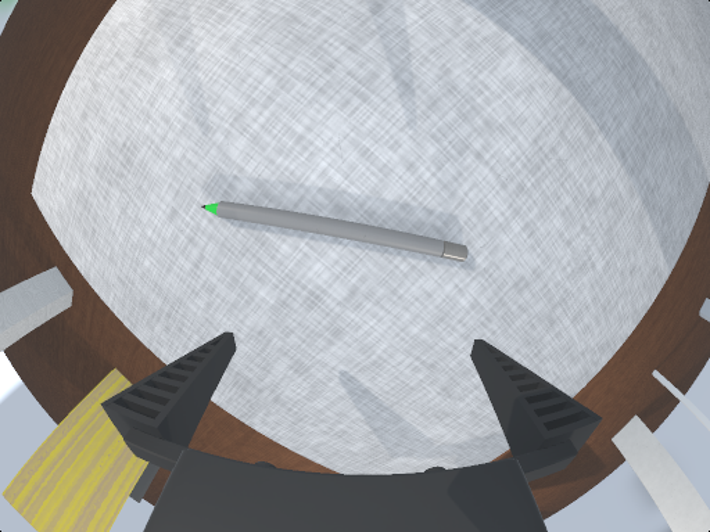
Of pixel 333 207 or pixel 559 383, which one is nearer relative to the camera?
pixel 333 207

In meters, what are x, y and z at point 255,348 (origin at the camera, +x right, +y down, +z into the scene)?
(-0.062, 0.052, 0.160)

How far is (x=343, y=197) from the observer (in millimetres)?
132

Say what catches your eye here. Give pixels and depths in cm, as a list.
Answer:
- pen (339, 229): 12.8 cm

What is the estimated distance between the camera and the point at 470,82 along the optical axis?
112 mm

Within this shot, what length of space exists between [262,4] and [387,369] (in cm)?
23.2

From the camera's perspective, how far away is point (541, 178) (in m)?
0.125

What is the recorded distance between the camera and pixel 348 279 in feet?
0.476

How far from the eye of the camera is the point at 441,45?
106mm

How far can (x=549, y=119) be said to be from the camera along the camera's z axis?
0.115 m

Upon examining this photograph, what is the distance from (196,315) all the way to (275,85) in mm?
143

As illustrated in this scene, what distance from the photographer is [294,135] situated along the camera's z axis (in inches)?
4.84

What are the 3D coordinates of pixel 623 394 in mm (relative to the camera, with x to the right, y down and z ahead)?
(1927, 921, 1140)

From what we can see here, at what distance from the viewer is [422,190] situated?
5.14 inches

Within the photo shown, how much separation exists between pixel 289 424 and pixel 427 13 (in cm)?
28.4

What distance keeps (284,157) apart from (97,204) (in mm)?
150

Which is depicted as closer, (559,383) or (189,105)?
(189,105)
